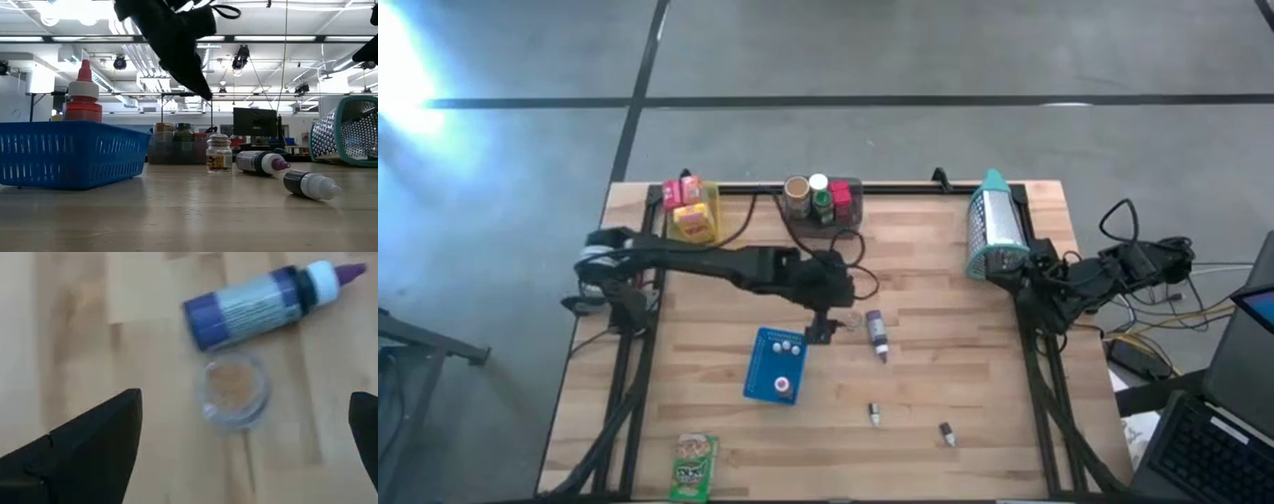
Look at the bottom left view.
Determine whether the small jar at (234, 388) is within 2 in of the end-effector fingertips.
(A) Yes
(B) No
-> (B)
